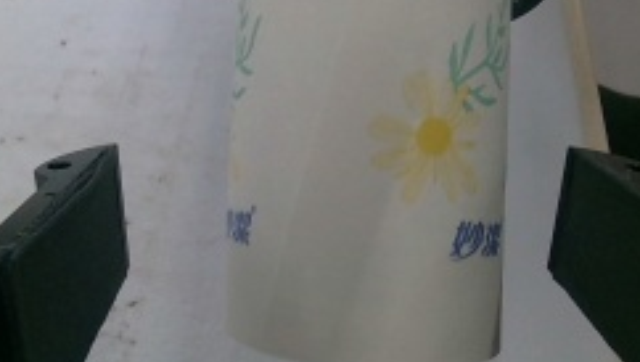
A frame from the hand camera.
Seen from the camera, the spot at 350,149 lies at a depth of 9.3 cm.
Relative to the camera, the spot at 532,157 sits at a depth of 20.5 cm.
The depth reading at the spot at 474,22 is 9.6 cm.
